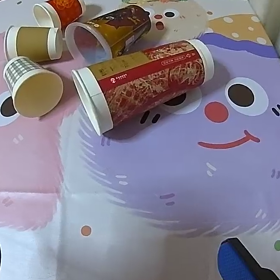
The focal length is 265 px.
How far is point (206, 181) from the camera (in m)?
0.306
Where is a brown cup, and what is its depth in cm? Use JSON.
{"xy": [35, 43], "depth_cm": 37.6}
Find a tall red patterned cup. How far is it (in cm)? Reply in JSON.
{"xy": [140, 84], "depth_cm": 28.9}
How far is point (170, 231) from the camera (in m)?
0.294
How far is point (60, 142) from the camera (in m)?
0.361
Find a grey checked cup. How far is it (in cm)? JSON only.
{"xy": [33, 86], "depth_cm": 33.4}
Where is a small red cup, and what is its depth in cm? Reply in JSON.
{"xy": [61, 8], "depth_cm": 40.0}
